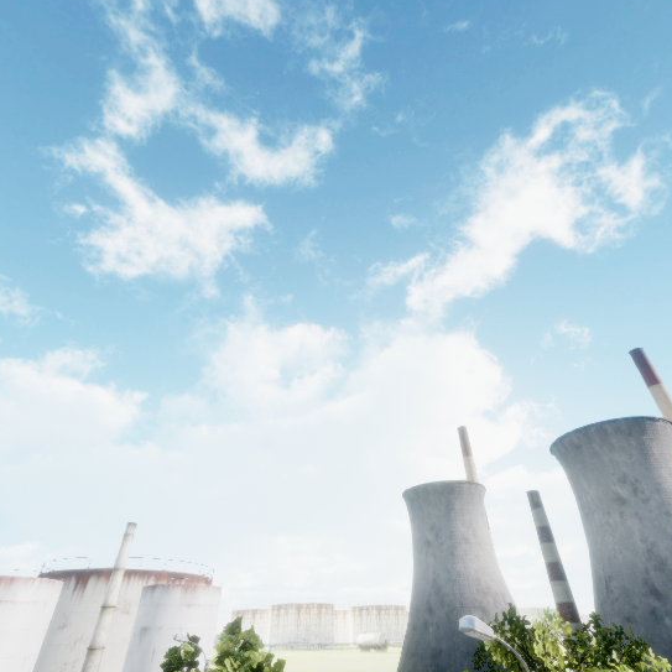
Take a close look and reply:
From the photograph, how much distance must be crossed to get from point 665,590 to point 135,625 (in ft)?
279

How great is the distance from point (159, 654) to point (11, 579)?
76.7ft

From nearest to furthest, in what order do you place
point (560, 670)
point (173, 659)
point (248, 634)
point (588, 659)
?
point (560, 670)
point (588, 659)
point (248, 634)
point (173, 659)

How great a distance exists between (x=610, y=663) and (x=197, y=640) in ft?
127

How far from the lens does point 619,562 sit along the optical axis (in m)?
70.4

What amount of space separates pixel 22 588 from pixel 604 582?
93.5 meters

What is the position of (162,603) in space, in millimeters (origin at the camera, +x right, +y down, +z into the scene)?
(-27339, 42429, 65087)

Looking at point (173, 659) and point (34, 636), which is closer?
point (173, 659)

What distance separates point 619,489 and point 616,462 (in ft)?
16.7

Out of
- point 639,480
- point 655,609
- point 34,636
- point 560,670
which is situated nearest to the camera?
point 560,670

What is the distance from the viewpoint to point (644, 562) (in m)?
67.2

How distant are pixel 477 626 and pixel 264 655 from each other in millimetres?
28418

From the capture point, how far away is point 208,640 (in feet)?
216

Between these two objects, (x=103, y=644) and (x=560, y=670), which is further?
(x=103, y=644)

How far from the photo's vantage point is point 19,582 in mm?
56200

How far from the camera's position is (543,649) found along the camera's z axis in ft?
44.3

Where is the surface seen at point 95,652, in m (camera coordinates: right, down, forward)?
(-33.21, 43.99, 57.39)

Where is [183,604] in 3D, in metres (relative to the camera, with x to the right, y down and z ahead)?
(-24.12, 42.86, 65.35)

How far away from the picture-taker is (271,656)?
36789 mm

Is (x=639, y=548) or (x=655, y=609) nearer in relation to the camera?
(x=655, y=609)

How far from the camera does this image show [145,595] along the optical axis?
6711cm

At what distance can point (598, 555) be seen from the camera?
75.2 meters

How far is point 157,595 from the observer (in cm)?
6588
